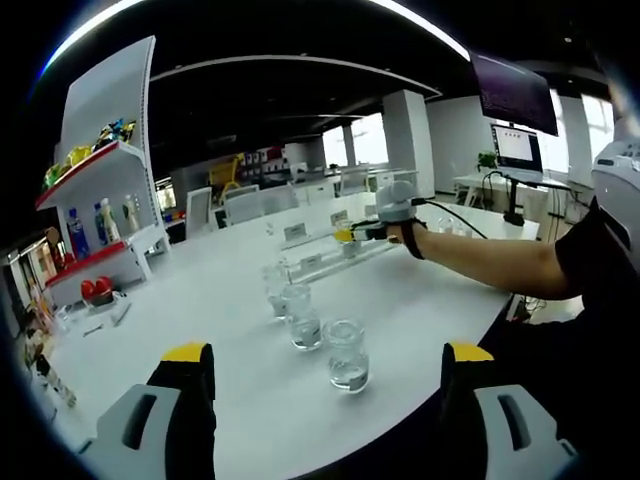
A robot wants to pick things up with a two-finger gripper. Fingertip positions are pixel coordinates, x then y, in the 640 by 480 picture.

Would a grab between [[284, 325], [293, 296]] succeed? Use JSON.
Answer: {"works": true}

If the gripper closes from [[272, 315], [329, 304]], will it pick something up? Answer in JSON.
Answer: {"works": true}

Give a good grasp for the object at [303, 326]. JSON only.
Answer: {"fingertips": [[282, 318], [316, 299]]}

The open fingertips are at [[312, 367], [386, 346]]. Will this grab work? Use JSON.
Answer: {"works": true}

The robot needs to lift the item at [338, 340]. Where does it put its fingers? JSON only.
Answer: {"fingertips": [[317, 356], [376, 348]]}

